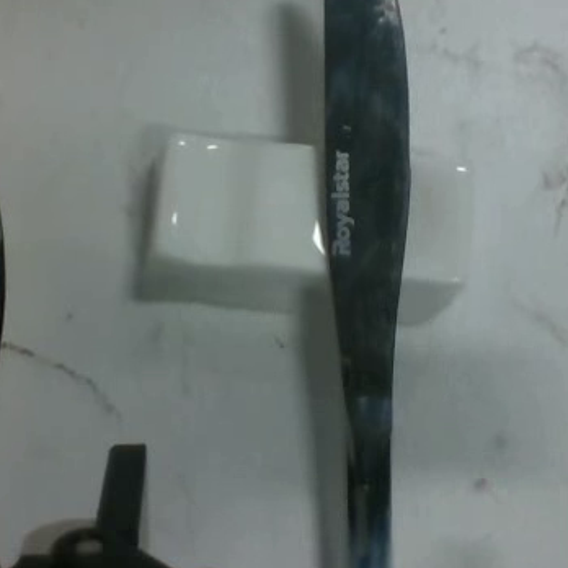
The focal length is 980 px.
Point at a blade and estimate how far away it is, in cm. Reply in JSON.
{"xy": [366, 74], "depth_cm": 21.4}
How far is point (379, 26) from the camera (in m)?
0.21
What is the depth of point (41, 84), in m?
0.23
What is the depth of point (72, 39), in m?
0.24
